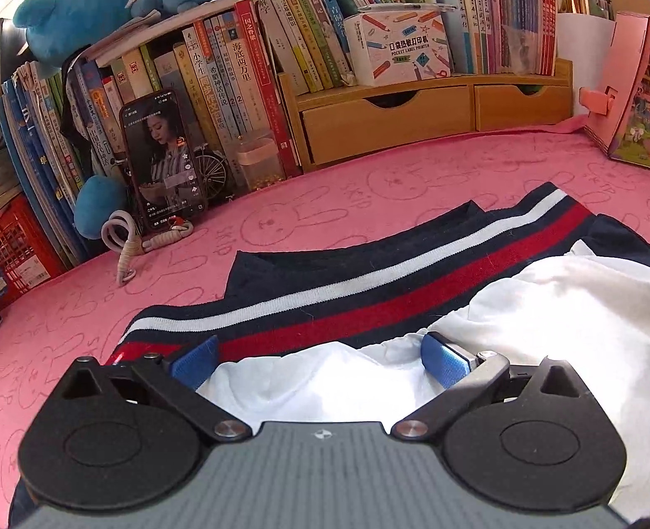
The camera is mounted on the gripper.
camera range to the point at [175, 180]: 31.0 centimetres
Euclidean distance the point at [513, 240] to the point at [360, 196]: 17.2 centimetres
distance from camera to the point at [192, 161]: 31.3 centimetres
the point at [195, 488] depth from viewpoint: 4.1 centimetres
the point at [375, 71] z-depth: 30.6 centimetres
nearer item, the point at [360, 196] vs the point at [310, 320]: the point at [310, 320]
